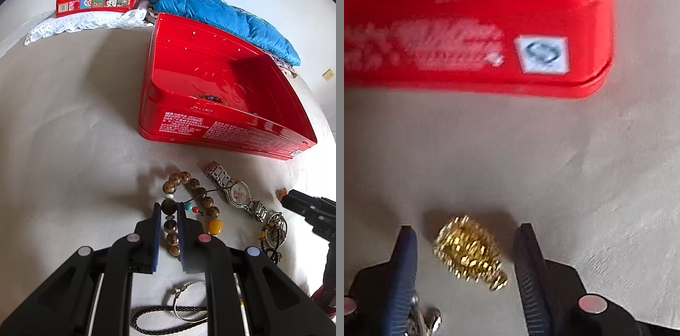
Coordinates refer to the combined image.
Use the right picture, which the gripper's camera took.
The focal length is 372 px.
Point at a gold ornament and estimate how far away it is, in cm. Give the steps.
Location: (470, 249)
Edge pixels: (443, 225), (504, 286)
Size in the image = √((504 - 443)² + (286 - 225)²) = 86 px
Actual size ≈ 3.1 cm
Distance from the camera = focal length × actual size / size in the image = 372 × 3.1 / 86 = 13.4 cm
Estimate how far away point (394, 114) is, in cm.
16.1
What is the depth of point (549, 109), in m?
0.141
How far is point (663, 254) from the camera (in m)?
0.110
